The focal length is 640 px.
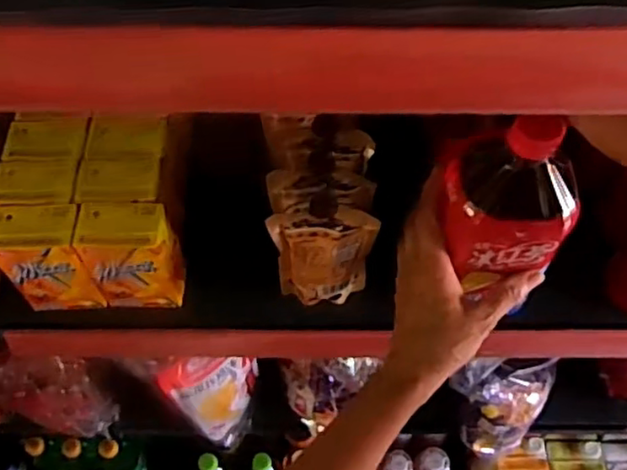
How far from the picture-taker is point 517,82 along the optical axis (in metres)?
0.33

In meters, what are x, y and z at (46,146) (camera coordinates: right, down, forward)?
(-0.225, -0.075, 0.539)

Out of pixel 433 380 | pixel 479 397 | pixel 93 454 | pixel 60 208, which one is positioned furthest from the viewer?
pixel 93 454

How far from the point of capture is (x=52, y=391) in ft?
2.61

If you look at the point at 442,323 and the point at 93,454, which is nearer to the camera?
the point at 442,323

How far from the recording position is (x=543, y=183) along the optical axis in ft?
1.41

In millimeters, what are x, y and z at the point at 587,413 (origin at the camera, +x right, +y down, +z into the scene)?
(396, 257, 921)

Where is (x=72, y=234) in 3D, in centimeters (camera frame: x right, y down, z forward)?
(-18.4, 0.0, 48.9)

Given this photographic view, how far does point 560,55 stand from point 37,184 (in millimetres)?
406

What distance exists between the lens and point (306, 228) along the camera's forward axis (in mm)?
489

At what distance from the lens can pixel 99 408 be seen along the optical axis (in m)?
0.88

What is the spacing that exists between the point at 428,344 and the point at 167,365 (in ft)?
1.21

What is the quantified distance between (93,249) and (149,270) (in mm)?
48

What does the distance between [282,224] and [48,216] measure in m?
0.19

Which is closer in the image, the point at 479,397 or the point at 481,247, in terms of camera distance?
the point at 481,247

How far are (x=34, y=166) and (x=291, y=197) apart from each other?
0.22m

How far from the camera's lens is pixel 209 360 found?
0.77 m

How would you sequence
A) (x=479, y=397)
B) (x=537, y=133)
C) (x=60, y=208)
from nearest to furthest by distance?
(x=537, y=133) → (x=60, y=208) → (x=479, y=397)

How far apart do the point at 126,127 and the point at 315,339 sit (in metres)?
0.43

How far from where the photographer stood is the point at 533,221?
1.432ft

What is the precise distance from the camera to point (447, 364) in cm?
45.8

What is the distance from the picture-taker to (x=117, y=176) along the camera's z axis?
0.53 m

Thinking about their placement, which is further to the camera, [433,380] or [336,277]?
[336,277]
